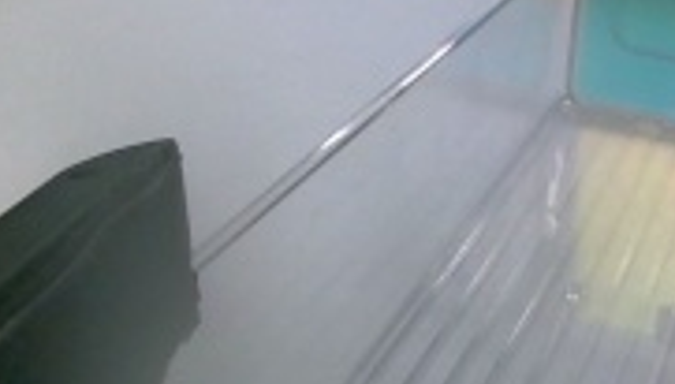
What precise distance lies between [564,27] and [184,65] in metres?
0.185

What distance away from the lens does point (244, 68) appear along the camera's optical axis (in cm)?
39.6

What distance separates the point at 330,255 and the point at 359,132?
0.031 meters

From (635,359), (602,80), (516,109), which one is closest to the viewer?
(635,359)

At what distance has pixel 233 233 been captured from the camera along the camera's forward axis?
166 millimetres

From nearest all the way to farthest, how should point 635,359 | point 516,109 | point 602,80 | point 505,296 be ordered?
1. point 635,359
2. point 505,296
3. point 516,109
4. point 602,80

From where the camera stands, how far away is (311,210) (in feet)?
0.621

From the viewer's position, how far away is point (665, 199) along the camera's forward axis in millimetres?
279

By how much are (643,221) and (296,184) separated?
14.7 centimetres

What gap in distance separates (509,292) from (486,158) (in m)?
0.051

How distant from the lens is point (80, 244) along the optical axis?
3.02 inches

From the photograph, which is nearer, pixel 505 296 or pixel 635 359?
pixel 635 359

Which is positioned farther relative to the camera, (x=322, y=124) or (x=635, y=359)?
(x=322, y=124)

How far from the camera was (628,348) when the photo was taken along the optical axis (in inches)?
9.02

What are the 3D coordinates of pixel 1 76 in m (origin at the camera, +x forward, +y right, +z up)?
(0.411, -0.153, 0.055)

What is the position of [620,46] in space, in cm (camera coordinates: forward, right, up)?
(31.6, 11.6, 5.9)

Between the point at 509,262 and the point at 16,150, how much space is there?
0.205 m

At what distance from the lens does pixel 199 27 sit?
440 mm

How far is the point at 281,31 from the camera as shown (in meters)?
0.427

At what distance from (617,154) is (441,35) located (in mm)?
135

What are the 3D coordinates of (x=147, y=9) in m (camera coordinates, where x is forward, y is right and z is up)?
(0.463, -0.101, 0.100)

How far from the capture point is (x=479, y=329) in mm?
243
